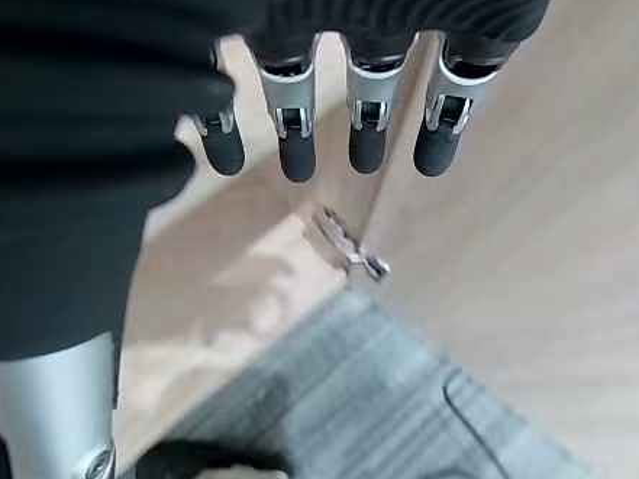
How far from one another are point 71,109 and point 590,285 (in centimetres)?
34.5

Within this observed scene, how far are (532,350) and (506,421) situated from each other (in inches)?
9.60

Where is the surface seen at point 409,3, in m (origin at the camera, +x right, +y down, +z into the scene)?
(0.014, -0.037, 0.077)

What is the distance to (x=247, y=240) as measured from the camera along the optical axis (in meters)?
0.564

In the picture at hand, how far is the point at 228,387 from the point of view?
578 millimetres

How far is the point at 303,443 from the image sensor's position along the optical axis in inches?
22.71

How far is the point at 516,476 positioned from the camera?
0.614 m

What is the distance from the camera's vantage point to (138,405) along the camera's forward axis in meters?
0.489

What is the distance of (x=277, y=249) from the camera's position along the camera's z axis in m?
0.569

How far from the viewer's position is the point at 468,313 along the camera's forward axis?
1.534 ft

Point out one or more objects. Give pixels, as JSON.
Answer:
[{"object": "open door", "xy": [560, 206]}]

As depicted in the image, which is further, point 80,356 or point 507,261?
point 507,261

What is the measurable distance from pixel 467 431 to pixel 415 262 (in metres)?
0.310

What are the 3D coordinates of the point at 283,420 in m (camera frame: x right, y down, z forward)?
(-0.047, 0.236, 0.581)

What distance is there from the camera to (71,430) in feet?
0.255

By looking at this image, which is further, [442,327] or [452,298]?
[442,327]

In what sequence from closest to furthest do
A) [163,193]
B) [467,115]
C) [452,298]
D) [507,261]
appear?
1. [163,193]
2. [467,115]
3. [507,261]
4. [452,298]

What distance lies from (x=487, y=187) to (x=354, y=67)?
0.193 m
